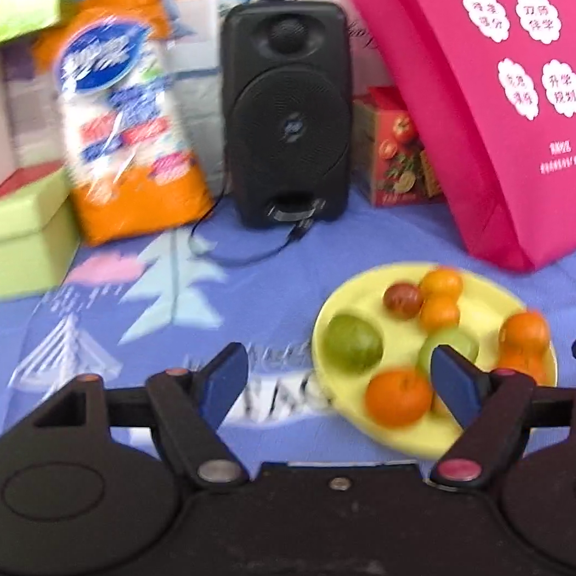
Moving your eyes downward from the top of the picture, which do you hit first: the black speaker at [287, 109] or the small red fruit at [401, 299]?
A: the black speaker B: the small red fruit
A
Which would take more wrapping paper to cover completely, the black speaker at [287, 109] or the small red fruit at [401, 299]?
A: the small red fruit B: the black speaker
B
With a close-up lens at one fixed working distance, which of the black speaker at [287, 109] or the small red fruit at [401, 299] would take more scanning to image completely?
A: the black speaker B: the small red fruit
A
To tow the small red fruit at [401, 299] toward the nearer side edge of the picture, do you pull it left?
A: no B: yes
A
